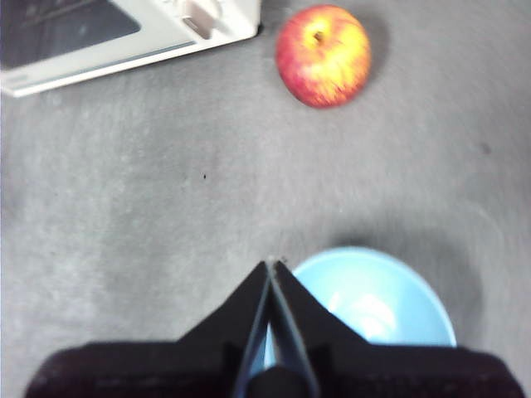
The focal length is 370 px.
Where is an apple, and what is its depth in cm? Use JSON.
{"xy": [322, 55], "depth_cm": 28.4}
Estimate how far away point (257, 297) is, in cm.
9.9
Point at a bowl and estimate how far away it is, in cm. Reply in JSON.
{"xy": [374, 300], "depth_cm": 27.7}
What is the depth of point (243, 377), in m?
0.08
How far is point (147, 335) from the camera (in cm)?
36.9
